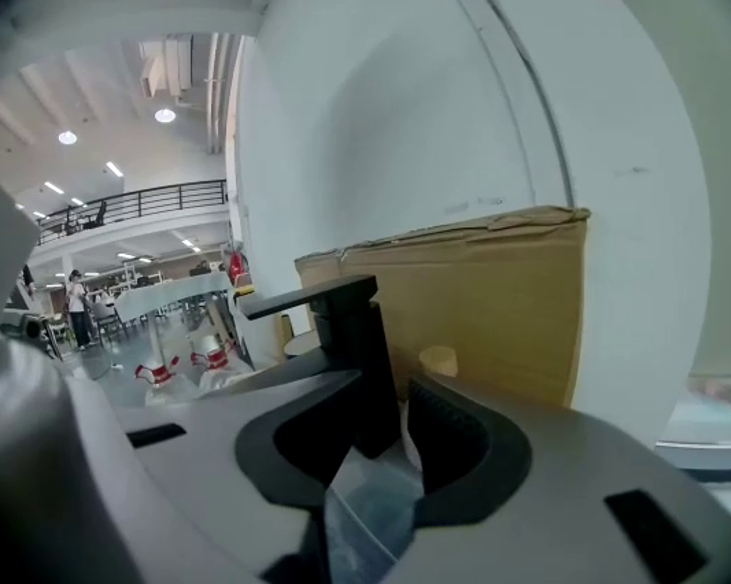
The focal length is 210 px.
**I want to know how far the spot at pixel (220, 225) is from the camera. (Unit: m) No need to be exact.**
Maybe 5.62 m.

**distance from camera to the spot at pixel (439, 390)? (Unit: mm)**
Its depth is about 81 mm.

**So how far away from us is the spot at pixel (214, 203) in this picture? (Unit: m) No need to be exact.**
5.55 m or so.

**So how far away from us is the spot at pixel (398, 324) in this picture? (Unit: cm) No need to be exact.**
Maybe 25 cm.

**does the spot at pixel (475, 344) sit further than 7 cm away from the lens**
Yep

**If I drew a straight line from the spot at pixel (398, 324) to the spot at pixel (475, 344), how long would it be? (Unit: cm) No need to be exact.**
Just about 10 cm.

